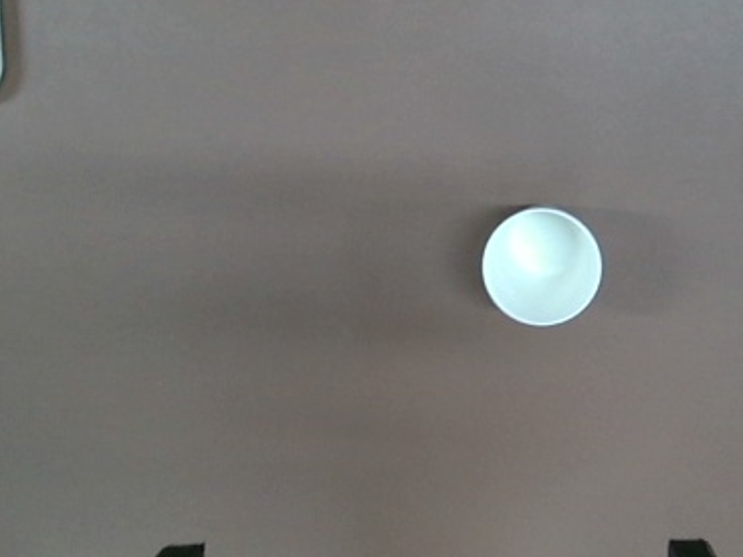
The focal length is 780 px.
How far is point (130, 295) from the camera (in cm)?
61.1
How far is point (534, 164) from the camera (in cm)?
56.4
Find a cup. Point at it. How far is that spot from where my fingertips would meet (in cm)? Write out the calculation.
Where the fingertips would meet: pixel (438, 553), depth ~ 16.4 cm
Cup: pixel (540, 267), depth ~ 54.0 cm
Forward = object depth - fingertip depth = 54.0 - 16.4 = 37.6 cm
Right of the fingertips ~ 4.6 cm
Down from the fingertips ~ -6.1 cm
Distance = sqrt(forward**2 + right**2 + down**2) = sqrt(37.6**2 + 4.6**2 + (-6.1)**2) = 38.4 cm
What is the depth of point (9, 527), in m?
0.666
